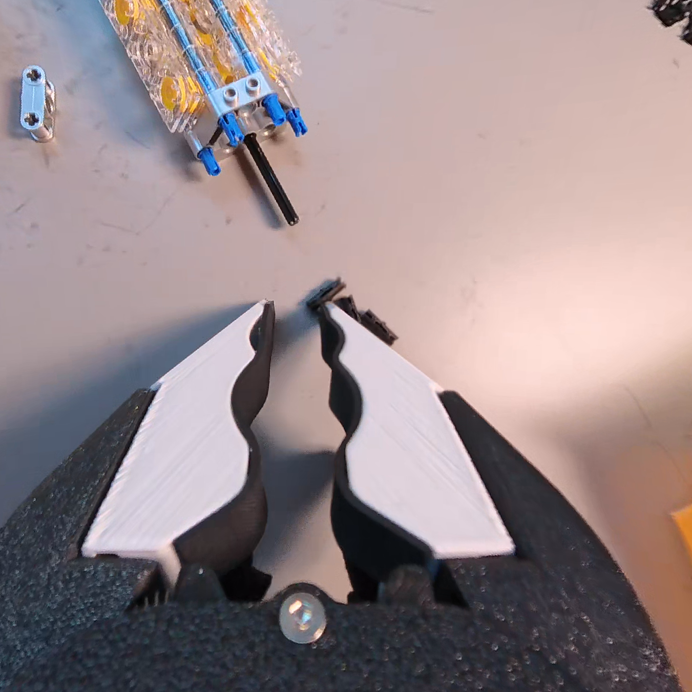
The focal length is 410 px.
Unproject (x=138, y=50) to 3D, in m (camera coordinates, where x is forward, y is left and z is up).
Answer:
(0.134, 0.070, 0.099)

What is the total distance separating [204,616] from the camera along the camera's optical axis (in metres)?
0.049

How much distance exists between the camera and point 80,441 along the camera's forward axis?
0.443ft

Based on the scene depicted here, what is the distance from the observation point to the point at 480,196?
0.175m

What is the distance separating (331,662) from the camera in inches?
1.86

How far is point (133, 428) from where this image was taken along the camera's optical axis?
8.0cm

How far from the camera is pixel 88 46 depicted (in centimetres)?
14.7

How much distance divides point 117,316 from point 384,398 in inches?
4.14

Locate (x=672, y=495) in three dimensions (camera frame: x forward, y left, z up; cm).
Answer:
(17.9, -12.9, -6.0)

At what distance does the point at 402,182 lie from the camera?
16.8 centimetres

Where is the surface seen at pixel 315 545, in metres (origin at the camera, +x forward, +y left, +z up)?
(0.149, 0.012, -0.073)

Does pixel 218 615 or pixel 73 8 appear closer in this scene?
pixel 218 615

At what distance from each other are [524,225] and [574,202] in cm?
2.5

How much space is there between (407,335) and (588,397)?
78mm

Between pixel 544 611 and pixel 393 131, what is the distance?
0.165 m

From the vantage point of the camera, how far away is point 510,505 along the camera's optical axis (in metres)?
0.073

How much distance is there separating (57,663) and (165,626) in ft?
0.039

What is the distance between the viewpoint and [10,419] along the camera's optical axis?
5.15 inches

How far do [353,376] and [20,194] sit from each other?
0.456 feet
